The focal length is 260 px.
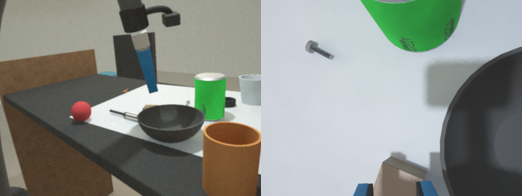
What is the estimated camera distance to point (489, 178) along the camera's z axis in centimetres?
21.1

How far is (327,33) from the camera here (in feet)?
0.852

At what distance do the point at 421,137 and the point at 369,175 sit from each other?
59mm

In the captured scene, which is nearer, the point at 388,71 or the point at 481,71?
the point at 481,71

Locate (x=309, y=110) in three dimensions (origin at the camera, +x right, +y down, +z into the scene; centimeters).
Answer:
(-8.1, 1.2, 25.7)

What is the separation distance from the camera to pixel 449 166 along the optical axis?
18.9 centimetres

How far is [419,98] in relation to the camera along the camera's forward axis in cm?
23.6

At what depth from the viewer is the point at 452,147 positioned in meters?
0.198

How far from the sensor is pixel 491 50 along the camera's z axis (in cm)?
22.7

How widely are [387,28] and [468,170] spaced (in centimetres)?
12.6

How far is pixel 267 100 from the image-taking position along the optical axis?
0.875 feet

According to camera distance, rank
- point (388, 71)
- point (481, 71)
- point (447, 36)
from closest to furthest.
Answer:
point (481, 71) < point (447, 36) < point (388, 71)

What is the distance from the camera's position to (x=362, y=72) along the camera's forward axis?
249 mm

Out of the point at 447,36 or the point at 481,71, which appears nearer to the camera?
the point at 481,71

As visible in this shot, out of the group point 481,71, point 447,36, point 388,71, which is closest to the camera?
point 481,71

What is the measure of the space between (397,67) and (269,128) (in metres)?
0.144

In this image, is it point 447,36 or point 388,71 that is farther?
point 388,71

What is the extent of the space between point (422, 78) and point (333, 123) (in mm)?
95

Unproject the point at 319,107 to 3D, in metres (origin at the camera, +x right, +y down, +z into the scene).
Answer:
(-0.070, 0.010, 0.255)

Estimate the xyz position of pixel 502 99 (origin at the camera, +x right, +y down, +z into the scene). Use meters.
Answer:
(0.091, 0.001, 0.214)

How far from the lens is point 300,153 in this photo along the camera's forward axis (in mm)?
255

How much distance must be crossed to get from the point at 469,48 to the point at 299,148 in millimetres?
187

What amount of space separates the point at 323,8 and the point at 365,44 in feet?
0.199
